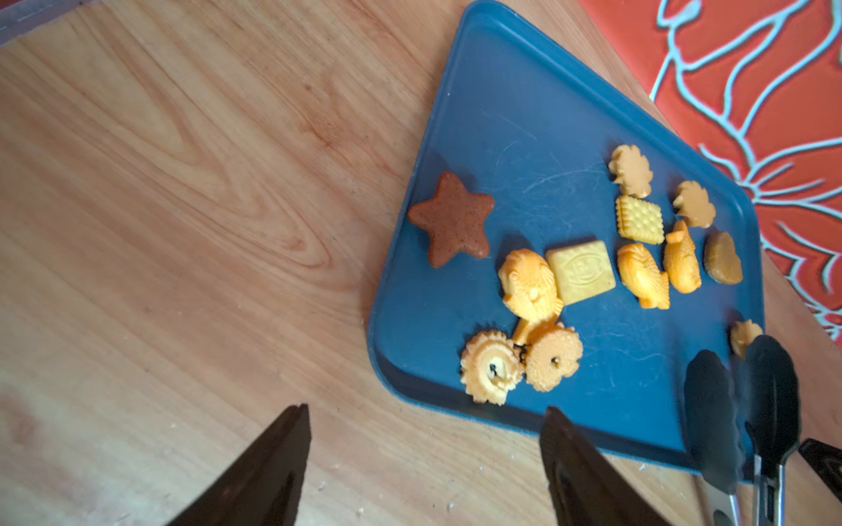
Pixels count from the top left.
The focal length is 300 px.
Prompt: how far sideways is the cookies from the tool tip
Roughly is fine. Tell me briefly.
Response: 11 centimetres to the right.

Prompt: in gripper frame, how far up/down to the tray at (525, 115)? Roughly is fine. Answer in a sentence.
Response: It's 7 centimetres up in the gripper's frame.

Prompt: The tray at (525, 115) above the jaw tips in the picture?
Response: Yes.

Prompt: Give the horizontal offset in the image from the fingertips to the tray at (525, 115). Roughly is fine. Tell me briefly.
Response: Something like 8 centimetres to the right.

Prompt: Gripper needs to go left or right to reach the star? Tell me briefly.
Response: The star? right.

